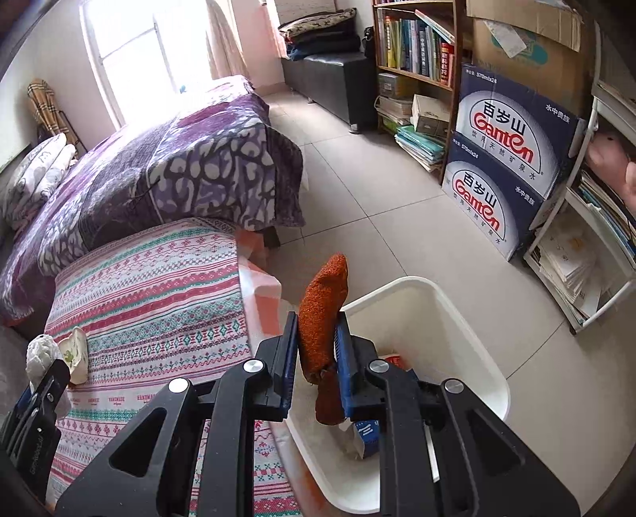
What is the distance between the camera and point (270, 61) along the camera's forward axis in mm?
1729

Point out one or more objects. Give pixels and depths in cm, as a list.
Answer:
- white bin (469, 338): 23.2 cm
- striped cloth (159, 286): 32.4 cm
- orange-brown scrap (322, 314): 10.5 cm

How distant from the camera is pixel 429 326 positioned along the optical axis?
0.304 m

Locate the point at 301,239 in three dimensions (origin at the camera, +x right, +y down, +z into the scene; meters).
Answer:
(-0.048, -0.059, 0.716)

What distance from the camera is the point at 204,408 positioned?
0.060 meters

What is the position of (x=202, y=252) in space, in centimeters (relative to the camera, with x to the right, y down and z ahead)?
(-19.3, -1.2, 38.0)

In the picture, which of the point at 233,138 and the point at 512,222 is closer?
the point at 233,138

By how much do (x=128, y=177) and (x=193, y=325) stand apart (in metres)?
0.427

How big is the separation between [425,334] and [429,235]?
0.426 m

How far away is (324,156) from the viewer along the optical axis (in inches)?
39.27

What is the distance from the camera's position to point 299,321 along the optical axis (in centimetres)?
10.9

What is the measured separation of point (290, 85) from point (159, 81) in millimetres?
1354

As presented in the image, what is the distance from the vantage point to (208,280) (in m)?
0.330

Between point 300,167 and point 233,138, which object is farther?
point 300,167

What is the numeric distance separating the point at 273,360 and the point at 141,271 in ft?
1.306

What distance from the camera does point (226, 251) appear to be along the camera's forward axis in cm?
37.9

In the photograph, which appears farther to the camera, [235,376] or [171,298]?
[171,298]

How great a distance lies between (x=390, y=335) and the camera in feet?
1.196
